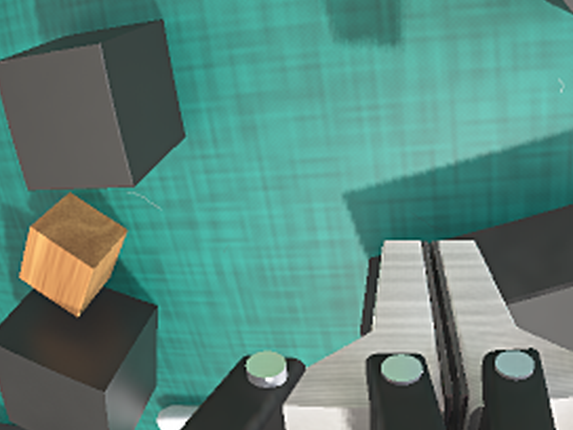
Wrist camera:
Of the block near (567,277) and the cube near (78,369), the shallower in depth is the block.
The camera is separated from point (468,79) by 14 cm.
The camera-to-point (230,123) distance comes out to 16 cm.
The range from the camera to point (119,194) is 18 cm.
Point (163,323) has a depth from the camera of 20 cm.
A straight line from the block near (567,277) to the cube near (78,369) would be 15 cm long.
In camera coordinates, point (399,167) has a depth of 15 cm.
